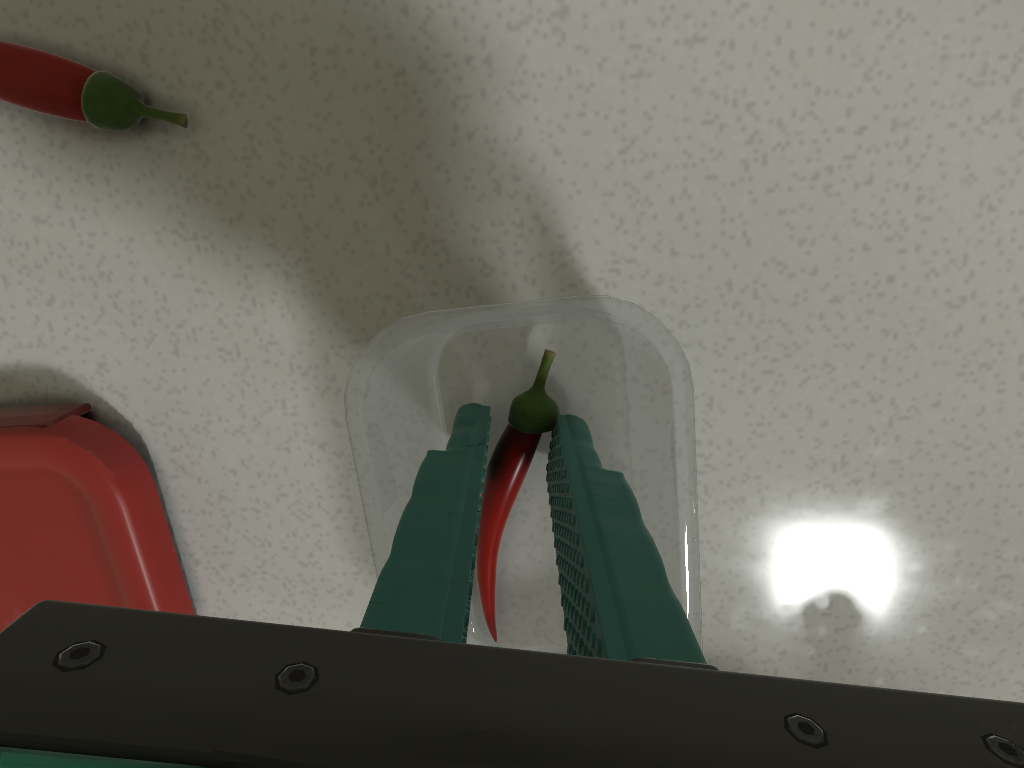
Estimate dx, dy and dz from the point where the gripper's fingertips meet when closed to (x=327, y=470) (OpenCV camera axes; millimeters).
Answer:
(-73, 13, 18)

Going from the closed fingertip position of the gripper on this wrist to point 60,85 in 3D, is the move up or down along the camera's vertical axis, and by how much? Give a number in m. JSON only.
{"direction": "up", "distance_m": 0.111}

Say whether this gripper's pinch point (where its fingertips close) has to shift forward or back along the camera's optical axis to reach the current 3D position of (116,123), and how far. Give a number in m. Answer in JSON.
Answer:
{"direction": "back", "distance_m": 0.022}

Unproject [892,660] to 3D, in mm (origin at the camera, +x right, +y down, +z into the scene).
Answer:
(150, 109, 232)

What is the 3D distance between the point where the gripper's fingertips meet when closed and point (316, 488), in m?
0.084

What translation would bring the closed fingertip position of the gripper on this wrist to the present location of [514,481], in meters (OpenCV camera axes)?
(-0.002, 0.013, -0.009)

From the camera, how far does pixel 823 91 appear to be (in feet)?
0.590

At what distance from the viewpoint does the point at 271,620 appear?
0.246 metres

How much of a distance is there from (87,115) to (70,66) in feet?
0.049

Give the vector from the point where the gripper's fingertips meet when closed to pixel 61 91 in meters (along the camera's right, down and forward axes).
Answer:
(-0.140, -0.109, -0.029)

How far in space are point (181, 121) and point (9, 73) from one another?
1.86 inches

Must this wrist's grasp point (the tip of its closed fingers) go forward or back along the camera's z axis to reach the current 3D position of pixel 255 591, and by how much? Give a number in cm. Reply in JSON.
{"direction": "forward", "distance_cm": 3.5}

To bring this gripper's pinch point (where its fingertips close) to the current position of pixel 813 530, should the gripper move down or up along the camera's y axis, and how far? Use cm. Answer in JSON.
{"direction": "down", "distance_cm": 3.4}

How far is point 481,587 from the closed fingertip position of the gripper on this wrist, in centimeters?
5.8

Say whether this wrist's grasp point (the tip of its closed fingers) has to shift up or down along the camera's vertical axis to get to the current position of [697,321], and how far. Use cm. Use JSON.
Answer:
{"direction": "up", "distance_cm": 4.2}

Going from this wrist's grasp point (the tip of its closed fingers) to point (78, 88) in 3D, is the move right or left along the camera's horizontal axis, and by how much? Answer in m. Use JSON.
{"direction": "left", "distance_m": 0.135}

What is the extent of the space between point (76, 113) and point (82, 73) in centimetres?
1.2

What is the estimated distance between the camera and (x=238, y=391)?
0.719 feet

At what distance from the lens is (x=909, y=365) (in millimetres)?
200

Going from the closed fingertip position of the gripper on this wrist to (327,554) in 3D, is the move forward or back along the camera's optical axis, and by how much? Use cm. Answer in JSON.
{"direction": "forward", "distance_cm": 2.8}
